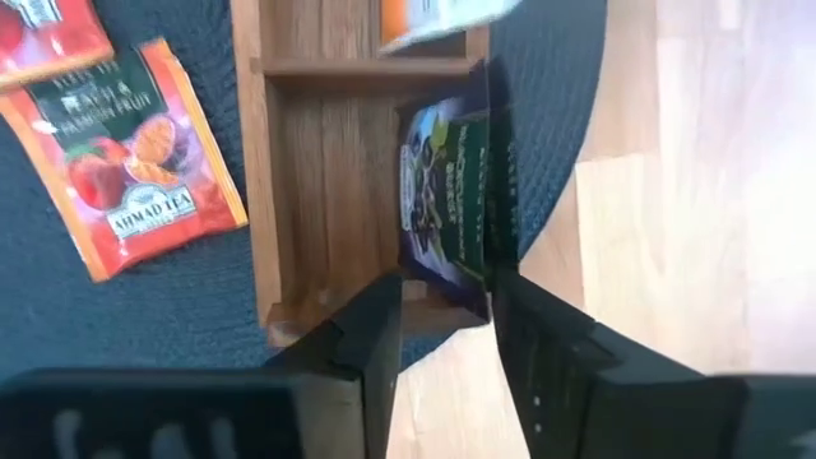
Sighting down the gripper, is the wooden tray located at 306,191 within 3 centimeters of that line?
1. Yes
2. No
2
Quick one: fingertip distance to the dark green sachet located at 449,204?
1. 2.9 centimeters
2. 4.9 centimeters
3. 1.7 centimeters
1
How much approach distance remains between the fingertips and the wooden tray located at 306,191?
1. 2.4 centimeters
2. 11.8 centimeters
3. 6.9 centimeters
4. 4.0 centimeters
3
